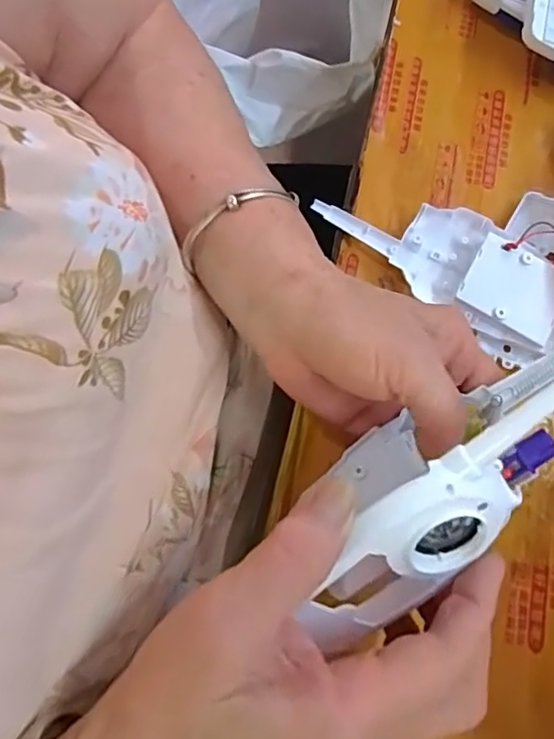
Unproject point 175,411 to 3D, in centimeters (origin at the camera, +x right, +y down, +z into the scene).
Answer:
(-4.3, 1.1, 30.0)

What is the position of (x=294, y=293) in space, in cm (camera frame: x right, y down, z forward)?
(0.9, -3.7, 25.7)

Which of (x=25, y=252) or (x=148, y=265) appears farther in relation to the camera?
(x=148, y=265)

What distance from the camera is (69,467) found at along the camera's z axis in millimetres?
249

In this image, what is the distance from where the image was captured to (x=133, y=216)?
9.55 inches

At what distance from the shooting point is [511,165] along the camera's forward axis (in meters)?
0.358

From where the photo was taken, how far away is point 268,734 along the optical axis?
0.229 m

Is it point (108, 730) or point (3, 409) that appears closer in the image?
point (3, 409)

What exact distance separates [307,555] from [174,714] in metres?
0.061

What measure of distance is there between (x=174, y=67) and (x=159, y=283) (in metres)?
0.131

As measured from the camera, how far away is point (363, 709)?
8.87 inches

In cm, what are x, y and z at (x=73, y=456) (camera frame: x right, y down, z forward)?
(-7.0, 2.3, 24.9)

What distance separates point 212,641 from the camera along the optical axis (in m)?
0.233

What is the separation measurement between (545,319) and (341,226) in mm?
132

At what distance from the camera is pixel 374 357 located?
9.65 inches

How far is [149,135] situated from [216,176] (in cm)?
4.4

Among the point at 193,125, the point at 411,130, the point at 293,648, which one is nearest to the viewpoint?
the point at 293,648

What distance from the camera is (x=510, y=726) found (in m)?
0.325

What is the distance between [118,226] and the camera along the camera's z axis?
0.775 ft

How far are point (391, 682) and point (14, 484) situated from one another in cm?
14.0

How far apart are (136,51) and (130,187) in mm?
109

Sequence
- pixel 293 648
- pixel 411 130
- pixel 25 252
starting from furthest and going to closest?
1. pixel 411 130
2. pixel 293 648
3. pixel 25 252

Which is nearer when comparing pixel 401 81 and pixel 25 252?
pixel 25 252
